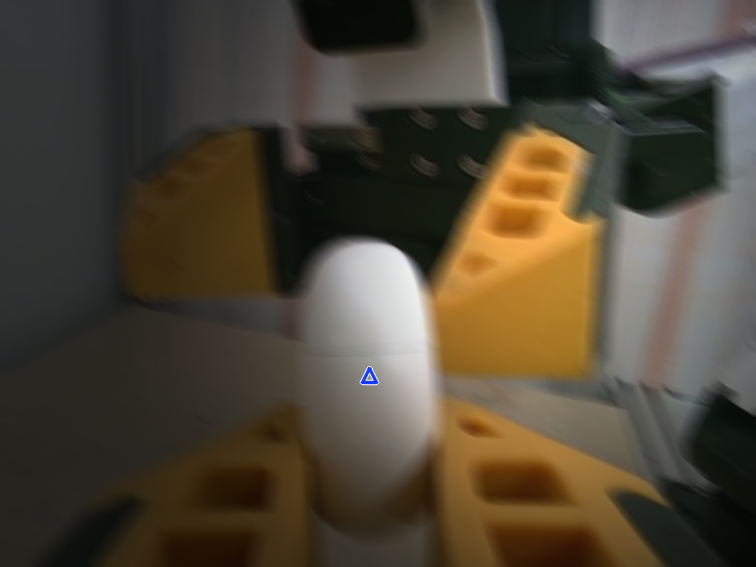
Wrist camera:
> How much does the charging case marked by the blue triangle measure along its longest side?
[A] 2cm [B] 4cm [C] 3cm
[B]
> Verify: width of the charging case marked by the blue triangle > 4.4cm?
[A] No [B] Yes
[A]
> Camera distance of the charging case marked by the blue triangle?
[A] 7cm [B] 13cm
[A]
